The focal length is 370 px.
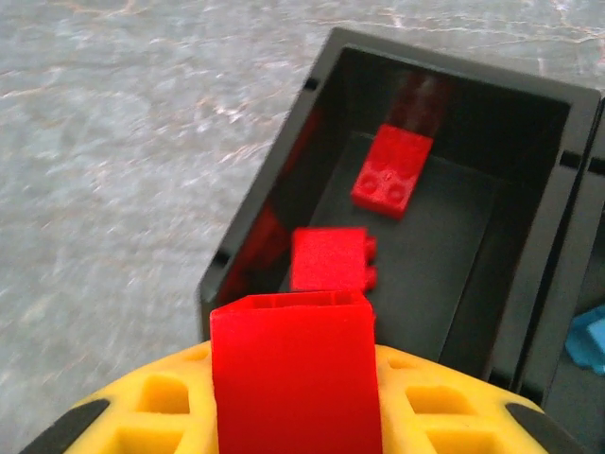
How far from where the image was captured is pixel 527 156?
188 millimetres

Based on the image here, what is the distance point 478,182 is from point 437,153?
0.098 ft

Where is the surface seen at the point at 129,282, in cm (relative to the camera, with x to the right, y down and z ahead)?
(-11.8, 3.9, 24.5)

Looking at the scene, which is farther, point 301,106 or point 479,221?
point 479,221

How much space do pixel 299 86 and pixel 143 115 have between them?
122 millimetres

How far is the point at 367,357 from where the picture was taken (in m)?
0.063

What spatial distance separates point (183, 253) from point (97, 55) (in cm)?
19.9

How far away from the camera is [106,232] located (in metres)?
0.259

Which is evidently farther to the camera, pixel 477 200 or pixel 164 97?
pixel 164 97

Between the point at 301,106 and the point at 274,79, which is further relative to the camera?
the point at 274,79

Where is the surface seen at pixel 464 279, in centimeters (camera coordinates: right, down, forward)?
(8.9, 3.1, 20.7)

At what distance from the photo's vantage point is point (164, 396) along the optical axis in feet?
0.220

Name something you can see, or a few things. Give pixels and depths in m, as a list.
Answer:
- red brick (294, 379): 0.063 m
- blue brick (588, 343): 0.170 m

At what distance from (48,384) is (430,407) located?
0.259 m

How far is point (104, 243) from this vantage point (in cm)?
25.7

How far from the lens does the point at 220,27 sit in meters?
0.295

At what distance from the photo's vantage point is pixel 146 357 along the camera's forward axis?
0.228 m

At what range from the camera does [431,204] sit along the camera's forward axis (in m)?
0.223
